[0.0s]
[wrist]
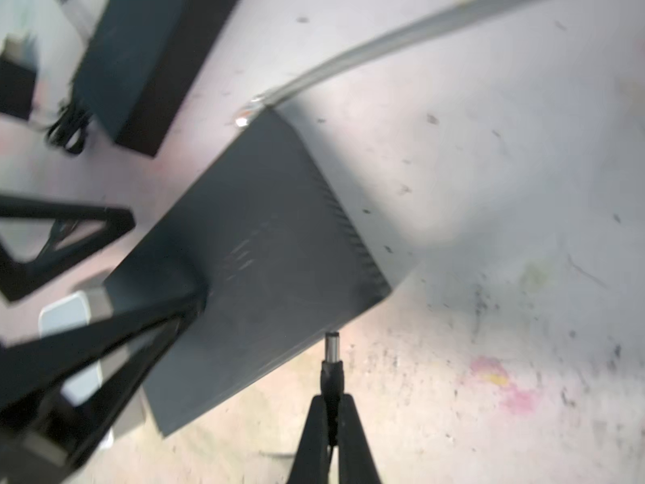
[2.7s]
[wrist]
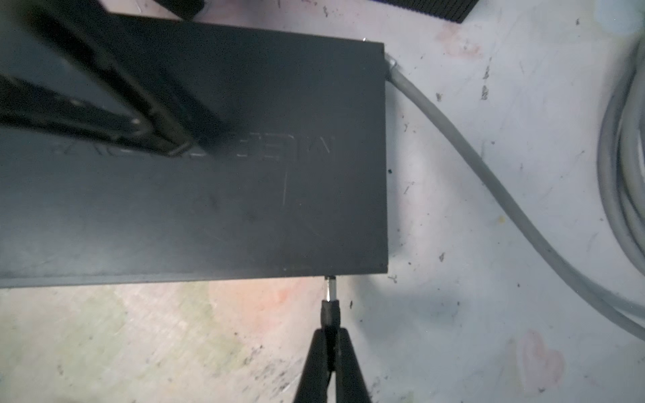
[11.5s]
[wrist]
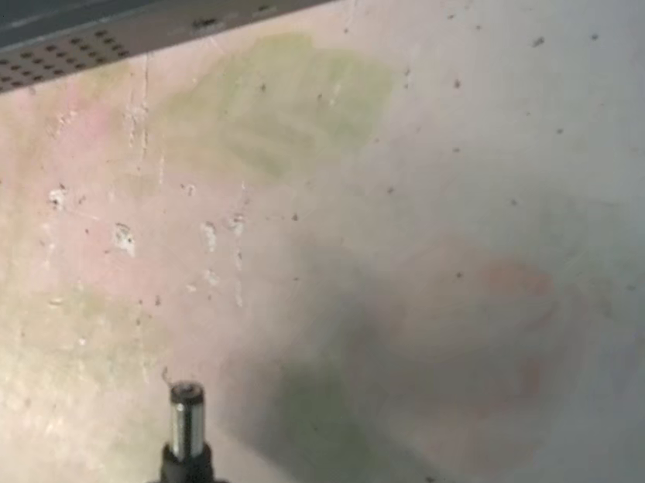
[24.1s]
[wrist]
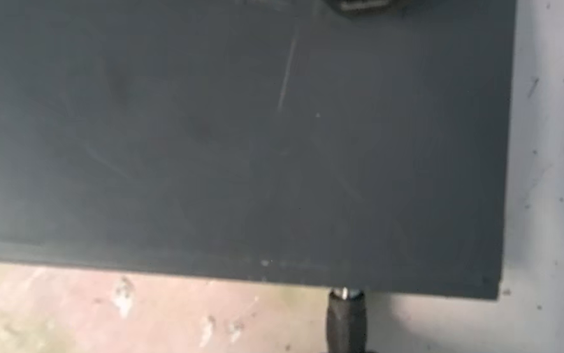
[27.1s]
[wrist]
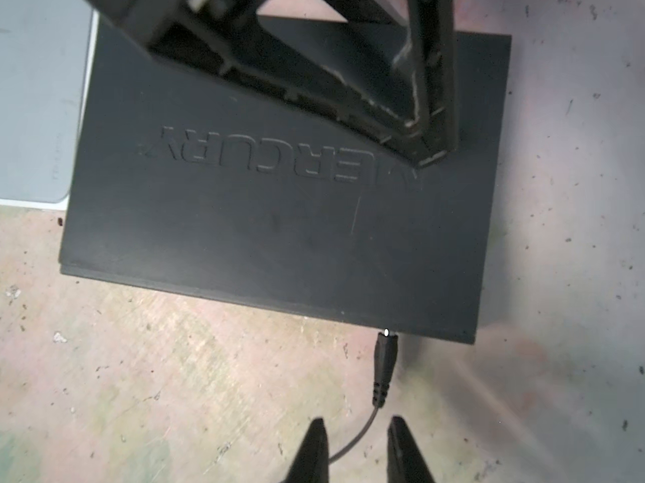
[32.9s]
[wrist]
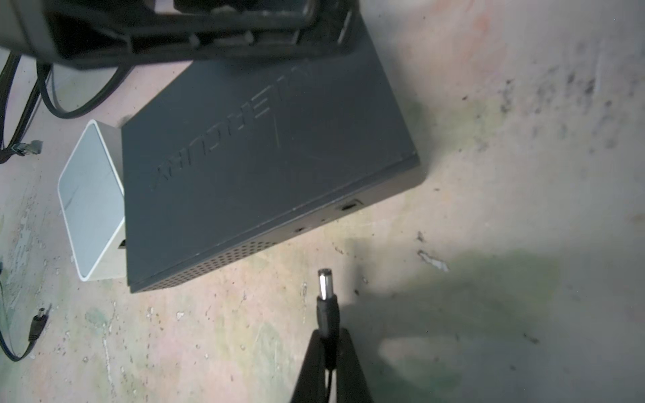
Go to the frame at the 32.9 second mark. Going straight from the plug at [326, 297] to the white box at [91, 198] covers 7.6 inches.
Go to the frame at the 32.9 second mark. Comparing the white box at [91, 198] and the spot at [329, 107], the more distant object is the white box at [91, 198].
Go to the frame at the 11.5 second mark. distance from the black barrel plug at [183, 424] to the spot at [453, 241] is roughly 2.6 inches
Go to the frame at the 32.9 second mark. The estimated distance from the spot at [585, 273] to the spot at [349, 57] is 4.1 inches.
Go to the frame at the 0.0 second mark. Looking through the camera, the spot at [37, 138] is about 10.7 inches away.
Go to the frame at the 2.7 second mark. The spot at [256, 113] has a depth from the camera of 4.2 inches.
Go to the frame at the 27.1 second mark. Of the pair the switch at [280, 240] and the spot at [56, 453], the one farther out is the spot at [56, 453].
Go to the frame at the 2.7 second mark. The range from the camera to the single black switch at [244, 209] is 3.9 inches.
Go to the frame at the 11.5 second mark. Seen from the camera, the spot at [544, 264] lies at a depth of 4.8 inches.
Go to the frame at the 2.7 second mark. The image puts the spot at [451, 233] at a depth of 5.4 inches.
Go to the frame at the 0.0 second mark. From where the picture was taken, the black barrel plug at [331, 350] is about 3.8 inches away.
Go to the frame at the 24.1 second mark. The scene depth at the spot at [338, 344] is 3.7 inches.
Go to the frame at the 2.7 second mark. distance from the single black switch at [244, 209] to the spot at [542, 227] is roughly 7.2 inches
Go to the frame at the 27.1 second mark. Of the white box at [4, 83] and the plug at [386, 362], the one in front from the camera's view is the plug.
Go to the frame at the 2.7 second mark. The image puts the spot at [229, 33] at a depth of 4.2 inches.
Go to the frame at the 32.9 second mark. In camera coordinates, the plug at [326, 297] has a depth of 3.5 inches.
